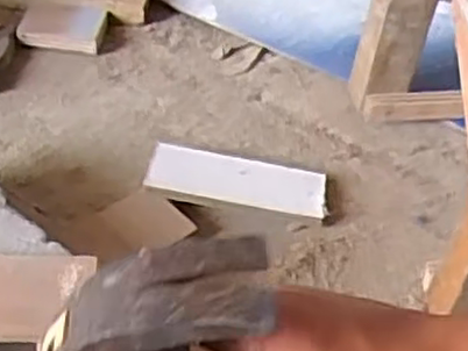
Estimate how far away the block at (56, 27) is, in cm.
81.4
